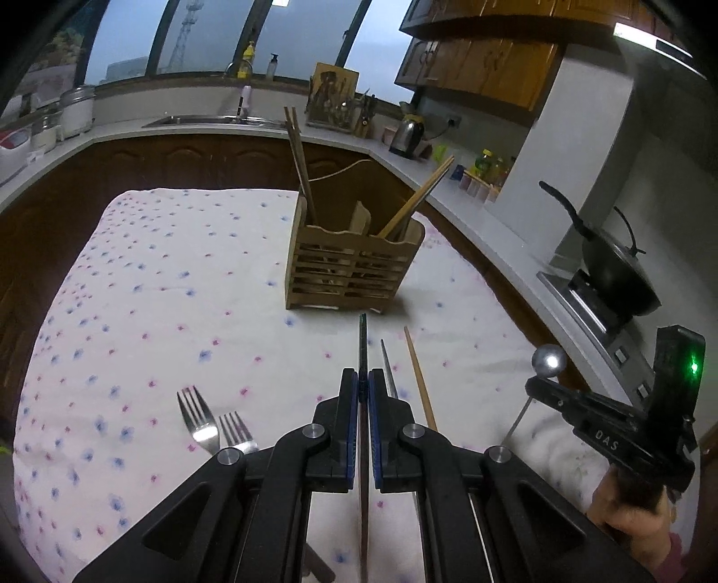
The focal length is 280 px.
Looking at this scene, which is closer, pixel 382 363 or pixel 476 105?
pixel 382 363

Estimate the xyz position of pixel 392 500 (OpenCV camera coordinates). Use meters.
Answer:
(0.028, 0.163, 0.194)

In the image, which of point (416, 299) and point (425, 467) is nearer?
point (425, 467)

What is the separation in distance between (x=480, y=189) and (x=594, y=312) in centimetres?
81.2

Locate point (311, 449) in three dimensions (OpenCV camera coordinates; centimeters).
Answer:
(-1.4, 4.0, 7.1)

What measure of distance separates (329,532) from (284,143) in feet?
4.647

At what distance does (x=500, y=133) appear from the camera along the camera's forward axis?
117.8cm

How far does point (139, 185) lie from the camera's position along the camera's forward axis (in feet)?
3.283

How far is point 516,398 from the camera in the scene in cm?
33.7

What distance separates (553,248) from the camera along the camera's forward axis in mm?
784

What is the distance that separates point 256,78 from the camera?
48.70 inches

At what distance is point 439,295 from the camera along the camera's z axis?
1.496 ft

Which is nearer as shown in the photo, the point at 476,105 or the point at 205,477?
the point at 205,477

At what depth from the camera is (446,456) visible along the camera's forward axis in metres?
0.066

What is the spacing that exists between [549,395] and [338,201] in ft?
1.086

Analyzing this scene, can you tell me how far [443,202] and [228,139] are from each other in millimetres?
1019

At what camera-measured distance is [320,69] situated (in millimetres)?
1221

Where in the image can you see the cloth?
(148, 287)
